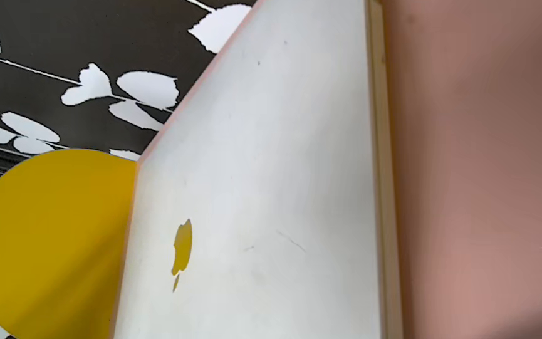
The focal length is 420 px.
Measured from the camera, point (343, 140) is 141 mm away.
As for point (115, 245) and point (325, 285), the farther away is point (115, 245).
The camera sees point (343, 176) at a depth of 136 mm.
